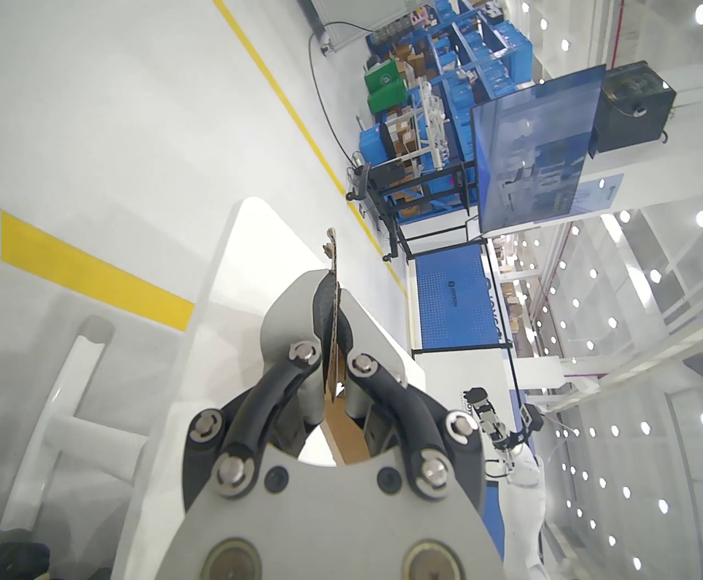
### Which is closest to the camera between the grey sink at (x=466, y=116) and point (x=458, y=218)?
I can't answer that: there isn't a grey sink in the photo.

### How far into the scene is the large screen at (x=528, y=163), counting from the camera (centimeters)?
201.9 cm

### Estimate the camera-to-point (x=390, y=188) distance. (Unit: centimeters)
261.3 cm

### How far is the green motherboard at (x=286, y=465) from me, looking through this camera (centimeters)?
I don't see the green motherboard anywhere in the frame.

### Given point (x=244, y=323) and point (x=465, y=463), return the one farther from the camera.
Point (x=244, y=323)

